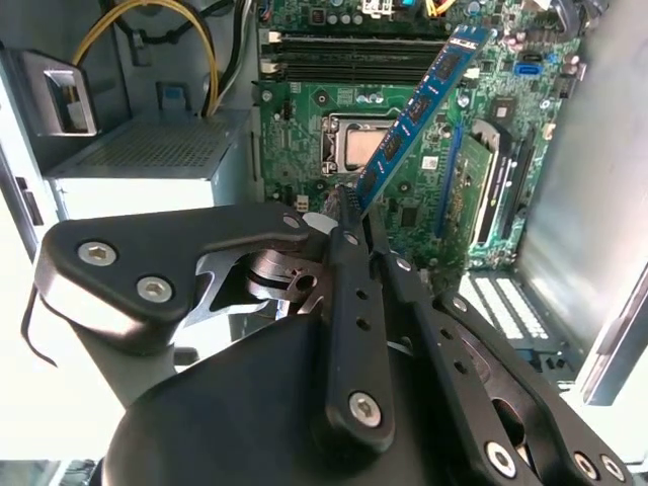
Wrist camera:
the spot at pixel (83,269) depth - 7 centimeters
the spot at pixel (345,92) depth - 32 centimeters
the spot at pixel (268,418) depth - 6 centimeters
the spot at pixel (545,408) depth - 9 centimeters
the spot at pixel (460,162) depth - 32 centimeters
